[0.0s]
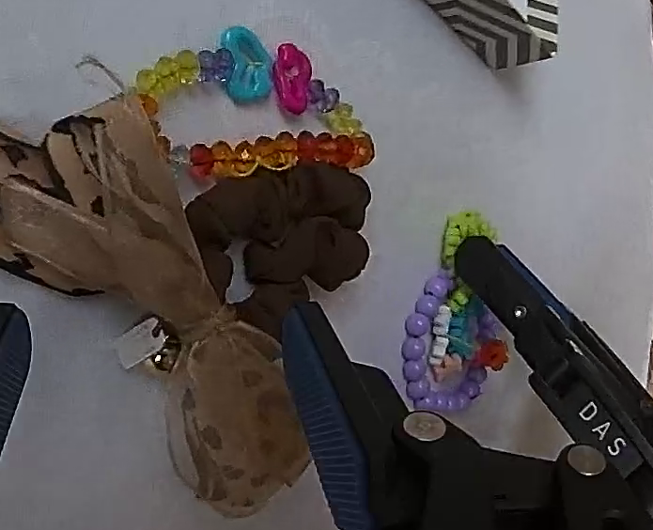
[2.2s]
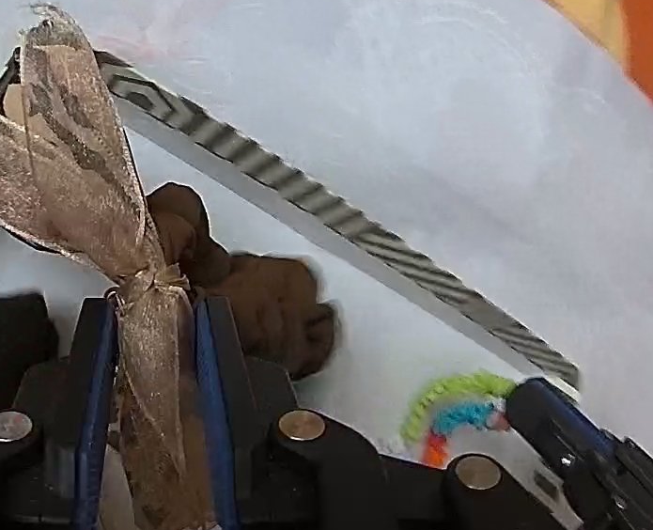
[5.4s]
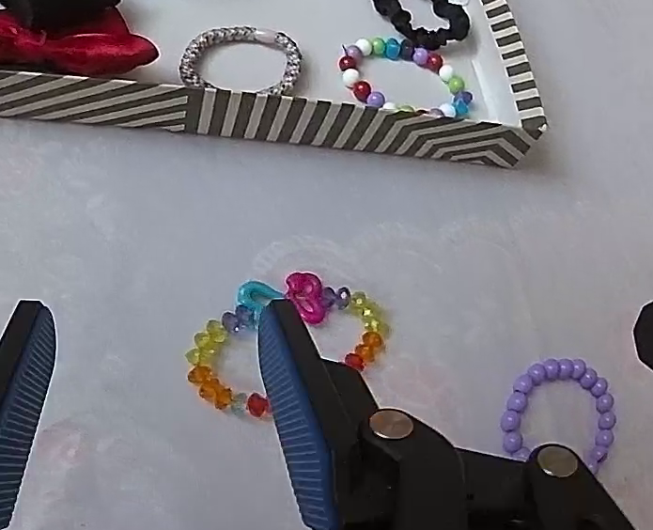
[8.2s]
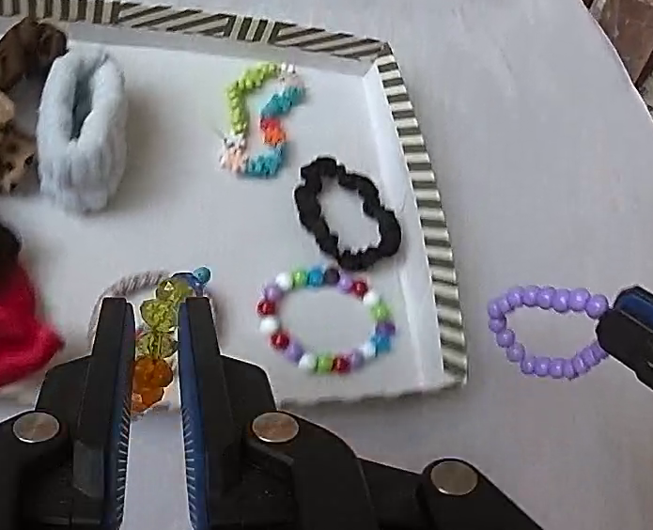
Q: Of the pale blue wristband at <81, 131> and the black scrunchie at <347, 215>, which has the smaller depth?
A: pale blue wristband
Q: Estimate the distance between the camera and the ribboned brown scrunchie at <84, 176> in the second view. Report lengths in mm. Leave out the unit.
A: 114
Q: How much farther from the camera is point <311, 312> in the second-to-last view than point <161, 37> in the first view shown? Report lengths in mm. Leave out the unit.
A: 89
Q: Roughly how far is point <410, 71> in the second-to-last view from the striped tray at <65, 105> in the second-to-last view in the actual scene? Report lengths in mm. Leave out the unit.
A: 189
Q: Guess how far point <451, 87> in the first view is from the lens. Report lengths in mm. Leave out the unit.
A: 254
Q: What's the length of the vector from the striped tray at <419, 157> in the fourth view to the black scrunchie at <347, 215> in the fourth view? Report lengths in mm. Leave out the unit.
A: 56
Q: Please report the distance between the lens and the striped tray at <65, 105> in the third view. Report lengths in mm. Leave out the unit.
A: 230
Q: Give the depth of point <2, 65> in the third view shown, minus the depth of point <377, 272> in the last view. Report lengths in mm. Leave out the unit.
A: -106
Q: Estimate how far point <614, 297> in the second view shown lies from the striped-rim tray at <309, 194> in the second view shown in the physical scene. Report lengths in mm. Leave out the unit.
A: 306
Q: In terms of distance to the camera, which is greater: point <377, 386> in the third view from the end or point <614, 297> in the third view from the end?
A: point <614, 297> in the third view from the end
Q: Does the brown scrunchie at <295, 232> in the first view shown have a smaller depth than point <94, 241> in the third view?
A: yes
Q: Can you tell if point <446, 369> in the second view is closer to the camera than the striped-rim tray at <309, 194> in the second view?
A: no
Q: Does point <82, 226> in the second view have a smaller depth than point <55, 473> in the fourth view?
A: no
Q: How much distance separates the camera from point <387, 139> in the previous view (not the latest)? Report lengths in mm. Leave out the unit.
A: 273
